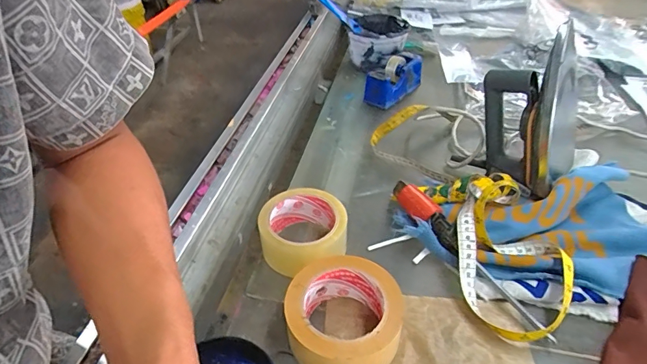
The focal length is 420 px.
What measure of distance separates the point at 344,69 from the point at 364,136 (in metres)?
0.24

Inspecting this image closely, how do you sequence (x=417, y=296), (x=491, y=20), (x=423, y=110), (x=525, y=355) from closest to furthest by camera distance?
(x=525, y=355)
(x=417, y=296)
(x=423, y=110)
(x=491, y=20)

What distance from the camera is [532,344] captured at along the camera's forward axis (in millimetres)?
414

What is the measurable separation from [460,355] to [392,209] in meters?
0.20

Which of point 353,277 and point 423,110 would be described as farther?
point 423,110

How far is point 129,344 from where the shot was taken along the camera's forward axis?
0.747 feet

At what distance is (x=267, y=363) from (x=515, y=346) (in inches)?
9.56

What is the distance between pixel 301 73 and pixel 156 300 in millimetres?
708

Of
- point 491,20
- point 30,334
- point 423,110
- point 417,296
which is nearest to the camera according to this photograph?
point 30,334

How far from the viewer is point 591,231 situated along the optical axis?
1.642 ft

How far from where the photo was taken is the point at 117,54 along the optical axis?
30.0 cm

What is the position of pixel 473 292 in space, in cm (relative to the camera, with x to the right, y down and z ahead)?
(16.0, 11.8, 45.1)

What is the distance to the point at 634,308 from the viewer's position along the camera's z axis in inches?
16.68

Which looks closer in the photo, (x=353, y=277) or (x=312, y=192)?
(x=353, y=277)

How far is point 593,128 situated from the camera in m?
0.71

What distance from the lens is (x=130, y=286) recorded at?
249 millimetres

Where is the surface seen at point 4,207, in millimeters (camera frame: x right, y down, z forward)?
(-186, 15, 246)

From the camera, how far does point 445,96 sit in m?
0.81

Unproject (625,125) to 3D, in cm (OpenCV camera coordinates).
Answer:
(48.9, -9.2, 68.1)

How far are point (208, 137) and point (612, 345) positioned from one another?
6.633ft

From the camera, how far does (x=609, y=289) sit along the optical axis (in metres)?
0.44

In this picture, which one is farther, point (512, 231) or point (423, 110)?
point (423, 110)

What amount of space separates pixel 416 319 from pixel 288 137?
0.40 m
